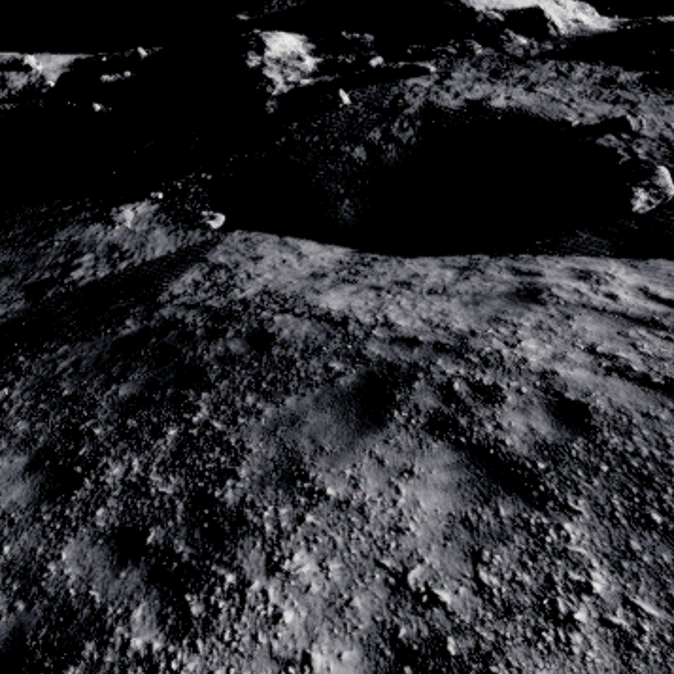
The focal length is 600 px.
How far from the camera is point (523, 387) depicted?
6.23 m

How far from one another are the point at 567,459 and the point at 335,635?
2.64 metres

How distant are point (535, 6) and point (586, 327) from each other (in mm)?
31431

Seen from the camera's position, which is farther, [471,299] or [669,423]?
[471,299]

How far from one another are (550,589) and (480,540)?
23.5 inches

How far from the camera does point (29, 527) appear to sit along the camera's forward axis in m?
4.92

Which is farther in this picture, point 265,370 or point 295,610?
point 265,370

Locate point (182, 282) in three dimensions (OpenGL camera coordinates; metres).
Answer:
(-2.94, 0.98, -11.60)

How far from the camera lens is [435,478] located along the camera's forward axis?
5012 mm

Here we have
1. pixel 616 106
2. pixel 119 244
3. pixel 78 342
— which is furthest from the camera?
pixel 616 106

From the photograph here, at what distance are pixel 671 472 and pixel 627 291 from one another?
5016 mm

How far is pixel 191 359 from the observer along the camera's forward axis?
7.85m

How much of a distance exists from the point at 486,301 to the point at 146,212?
12.4 m

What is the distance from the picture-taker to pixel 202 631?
3.74m

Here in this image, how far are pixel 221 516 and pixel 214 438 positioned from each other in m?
1.26

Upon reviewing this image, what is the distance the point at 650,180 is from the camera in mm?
14289

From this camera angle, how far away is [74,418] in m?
6.67

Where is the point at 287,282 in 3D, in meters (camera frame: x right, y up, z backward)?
(-0.92, 0.96, -11.33)

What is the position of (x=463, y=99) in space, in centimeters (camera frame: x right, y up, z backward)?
(467, 867, -2330)

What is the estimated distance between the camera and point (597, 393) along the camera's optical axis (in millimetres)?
6012

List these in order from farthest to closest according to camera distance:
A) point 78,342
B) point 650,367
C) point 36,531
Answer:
1. point 78,342
2. point 650,367
3. point 36,531

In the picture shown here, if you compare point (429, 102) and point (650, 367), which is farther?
point (429, 102)

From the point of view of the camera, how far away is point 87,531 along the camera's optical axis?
4774 millimetres
